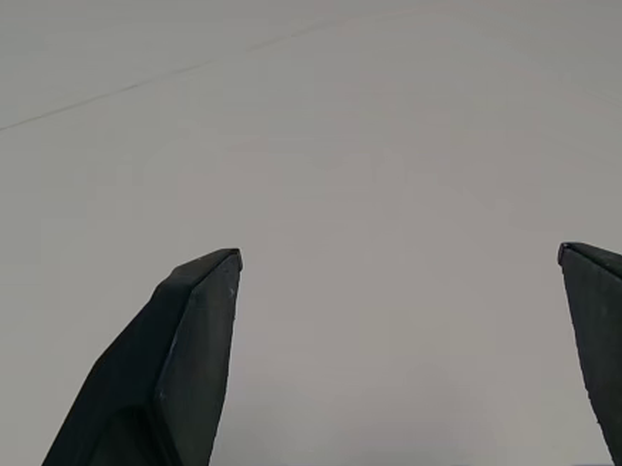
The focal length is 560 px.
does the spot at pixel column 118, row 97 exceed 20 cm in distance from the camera yep
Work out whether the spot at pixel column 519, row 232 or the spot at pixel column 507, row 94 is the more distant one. the spot at pixel column 507, row 94
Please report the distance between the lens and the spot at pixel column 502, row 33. approximately 46.8 cm
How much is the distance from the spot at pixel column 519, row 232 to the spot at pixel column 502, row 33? approximately 24.5 cm
